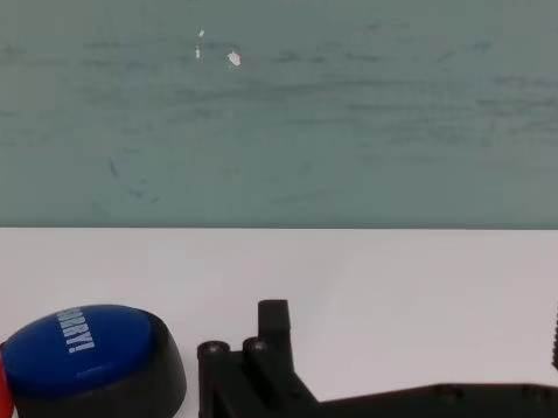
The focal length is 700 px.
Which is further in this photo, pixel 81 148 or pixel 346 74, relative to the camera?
pixel 81 148

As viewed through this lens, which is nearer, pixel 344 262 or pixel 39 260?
pixel 344 262

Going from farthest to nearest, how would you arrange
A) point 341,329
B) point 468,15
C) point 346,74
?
1. point 346,74
2. point 468,15
3. point 341,329

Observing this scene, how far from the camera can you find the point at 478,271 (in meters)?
0.421

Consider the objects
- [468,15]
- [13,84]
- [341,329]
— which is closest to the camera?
[341,329]

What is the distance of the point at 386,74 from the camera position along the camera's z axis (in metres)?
0.463

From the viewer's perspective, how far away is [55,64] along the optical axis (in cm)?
51.5

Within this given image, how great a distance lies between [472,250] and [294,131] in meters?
0.142

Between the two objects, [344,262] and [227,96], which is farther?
[227,96]

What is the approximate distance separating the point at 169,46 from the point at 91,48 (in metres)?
0.060

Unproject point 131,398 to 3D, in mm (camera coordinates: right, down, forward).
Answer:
(-60, 77, 285)

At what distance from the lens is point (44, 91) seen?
52.5cm

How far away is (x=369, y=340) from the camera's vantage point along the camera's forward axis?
0.357 metres

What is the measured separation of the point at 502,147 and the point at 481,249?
68 mm

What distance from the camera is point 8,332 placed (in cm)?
39.5

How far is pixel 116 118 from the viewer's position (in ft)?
1.701

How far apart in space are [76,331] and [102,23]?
0.270 metres

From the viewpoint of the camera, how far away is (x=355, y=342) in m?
0.355

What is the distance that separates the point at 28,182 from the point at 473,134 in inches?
13.30

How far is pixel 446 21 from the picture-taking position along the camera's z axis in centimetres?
44.4

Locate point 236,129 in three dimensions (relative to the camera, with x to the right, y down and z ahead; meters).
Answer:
(-0.030, -0.057, 0.499)

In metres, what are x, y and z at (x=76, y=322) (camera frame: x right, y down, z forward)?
(-0.089, 0.050, 0.306)

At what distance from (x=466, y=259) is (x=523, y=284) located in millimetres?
44
